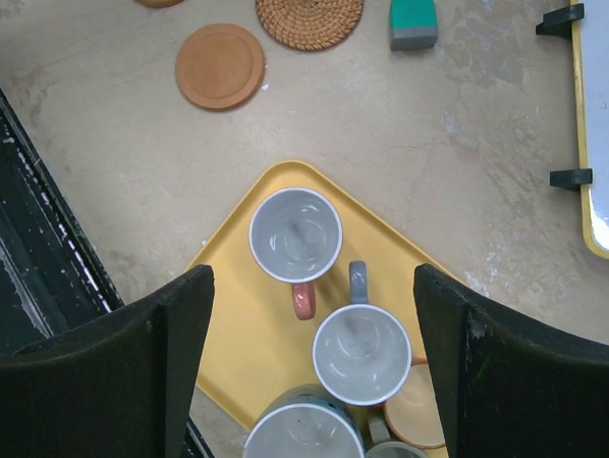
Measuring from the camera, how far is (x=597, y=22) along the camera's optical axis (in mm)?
337

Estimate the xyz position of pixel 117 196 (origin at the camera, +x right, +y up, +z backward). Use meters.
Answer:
(-0.186, 0.032, -0.402)

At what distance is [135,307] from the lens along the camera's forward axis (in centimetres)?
10.3

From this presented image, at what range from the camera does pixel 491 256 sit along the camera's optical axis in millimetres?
360

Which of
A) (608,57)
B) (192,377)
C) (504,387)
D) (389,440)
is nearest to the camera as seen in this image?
(504,387)

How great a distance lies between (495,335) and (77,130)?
44.6 centimetres

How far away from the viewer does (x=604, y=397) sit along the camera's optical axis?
5.1cm

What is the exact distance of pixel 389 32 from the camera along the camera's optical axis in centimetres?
38.3

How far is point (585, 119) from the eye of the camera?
1.106ft

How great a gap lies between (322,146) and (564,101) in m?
0.234

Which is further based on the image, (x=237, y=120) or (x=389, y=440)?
(x=237, y=120)

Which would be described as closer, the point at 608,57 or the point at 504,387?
the point at 504,387

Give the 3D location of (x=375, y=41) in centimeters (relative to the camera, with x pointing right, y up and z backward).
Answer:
(7.0, 18.6, -39.2)

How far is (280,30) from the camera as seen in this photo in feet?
1.304

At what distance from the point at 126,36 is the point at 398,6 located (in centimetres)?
27.8

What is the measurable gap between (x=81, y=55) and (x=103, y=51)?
2.4cm

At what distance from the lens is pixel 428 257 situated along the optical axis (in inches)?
13.93

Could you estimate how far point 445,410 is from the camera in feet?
0.372

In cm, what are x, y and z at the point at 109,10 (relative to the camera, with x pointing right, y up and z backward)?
(-20.6, 23.0, -42.4)

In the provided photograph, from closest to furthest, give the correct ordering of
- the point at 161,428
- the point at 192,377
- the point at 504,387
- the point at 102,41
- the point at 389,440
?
the point at 504,387 → the point at 161,428 → the point at 192,377 → the point at 389,440 → the point at 102,41

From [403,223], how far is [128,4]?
36.5 centimetres

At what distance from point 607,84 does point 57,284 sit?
21.01 inches
